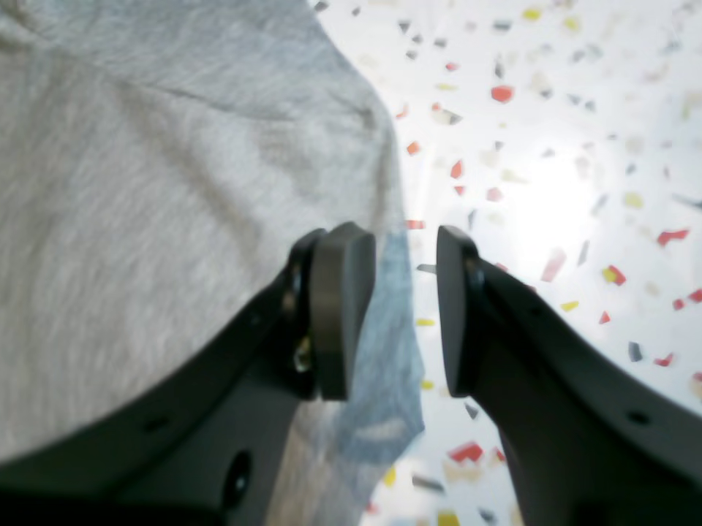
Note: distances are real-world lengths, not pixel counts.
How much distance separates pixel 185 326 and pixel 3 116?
147mm

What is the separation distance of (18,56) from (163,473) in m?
0.274

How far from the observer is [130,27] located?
0.237 metres

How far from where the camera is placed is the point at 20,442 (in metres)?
0.199

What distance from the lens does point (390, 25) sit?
0.244 metres

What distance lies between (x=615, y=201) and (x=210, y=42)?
253 mm

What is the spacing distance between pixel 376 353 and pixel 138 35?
0.723ft

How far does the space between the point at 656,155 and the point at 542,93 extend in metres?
0.080

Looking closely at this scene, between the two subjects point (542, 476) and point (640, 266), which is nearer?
point (542, 476)

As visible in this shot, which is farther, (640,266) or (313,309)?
(640,266)

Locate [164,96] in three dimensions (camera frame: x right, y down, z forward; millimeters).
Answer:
(-101, -91, 230)

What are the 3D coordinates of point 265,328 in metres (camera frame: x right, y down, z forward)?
(-0.016, 0.013, 0.079)

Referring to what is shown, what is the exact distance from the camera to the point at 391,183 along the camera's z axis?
0.222m

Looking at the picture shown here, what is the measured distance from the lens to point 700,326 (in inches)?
8.06

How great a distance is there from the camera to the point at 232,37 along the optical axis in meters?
0.239

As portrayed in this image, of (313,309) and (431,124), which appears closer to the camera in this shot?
(313,309)

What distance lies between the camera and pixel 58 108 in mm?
226

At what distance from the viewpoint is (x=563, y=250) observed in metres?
0.215

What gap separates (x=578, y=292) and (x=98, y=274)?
9.81 inches

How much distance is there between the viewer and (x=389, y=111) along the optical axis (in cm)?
23.1

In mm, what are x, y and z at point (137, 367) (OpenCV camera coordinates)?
(-100, 50, 201)
